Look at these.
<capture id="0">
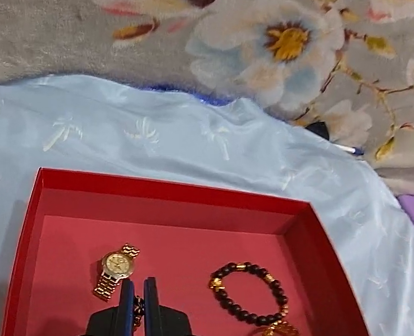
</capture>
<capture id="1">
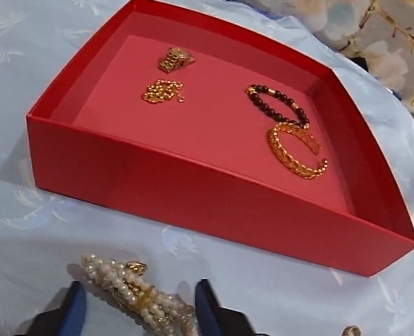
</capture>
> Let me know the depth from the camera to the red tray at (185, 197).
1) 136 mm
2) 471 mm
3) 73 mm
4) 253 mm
1)
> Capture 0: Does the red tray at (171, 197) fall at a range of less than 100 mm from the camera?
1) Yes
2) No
2)
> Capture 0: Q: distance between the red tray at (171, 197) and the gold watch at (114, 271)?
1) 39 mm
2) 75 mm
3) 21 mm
2)
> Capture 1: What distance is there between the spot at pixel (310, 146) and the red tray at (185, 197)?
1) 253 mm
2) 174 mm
2)
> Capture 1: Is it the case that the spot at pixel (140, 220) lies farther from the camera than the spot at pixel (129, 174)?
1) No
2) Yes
2)
